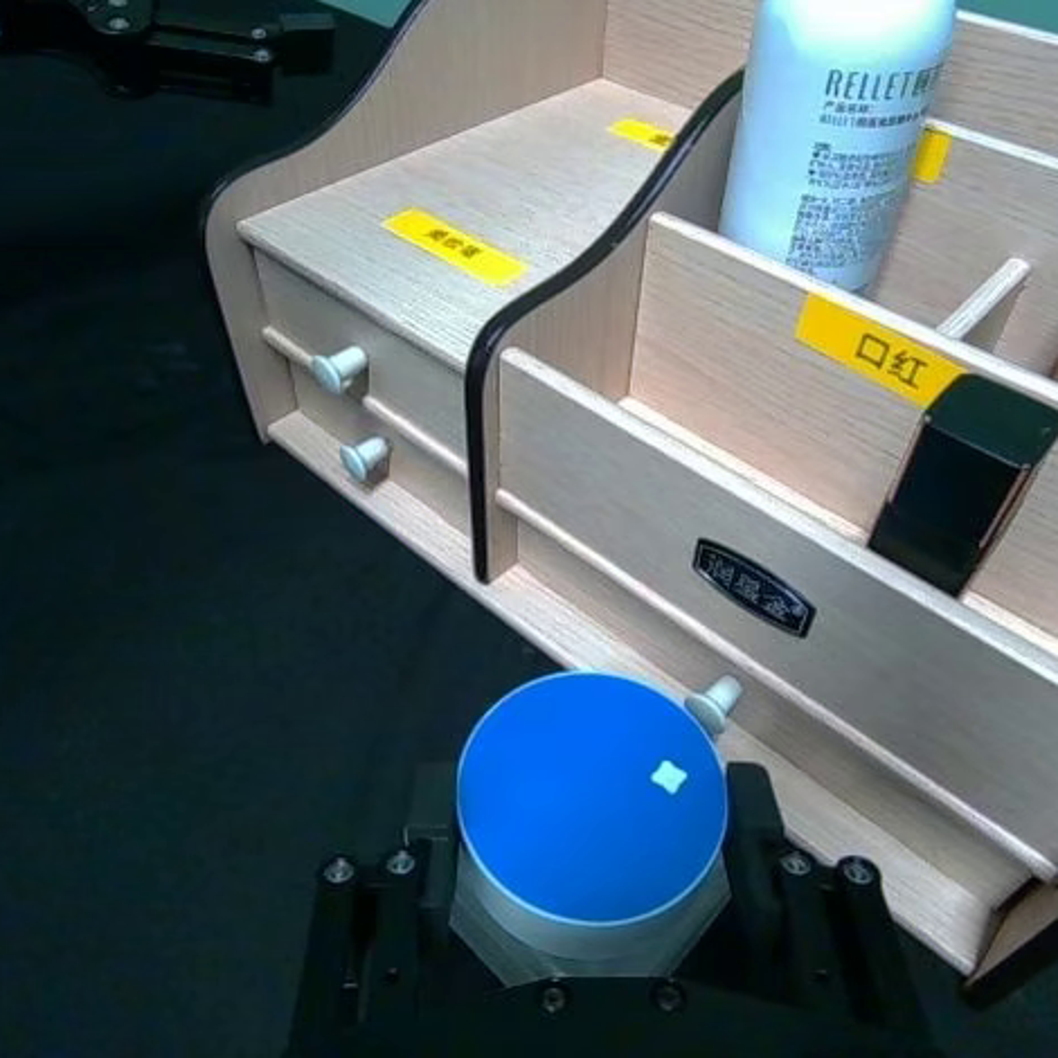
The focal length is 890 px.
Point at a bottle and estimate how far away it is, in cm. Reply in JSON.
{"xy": [849, 50], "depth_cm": 18.8}
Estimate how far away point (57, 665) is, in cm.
25.4
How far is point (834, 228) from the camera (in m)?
0.216
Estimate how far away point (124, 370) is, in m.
0.350
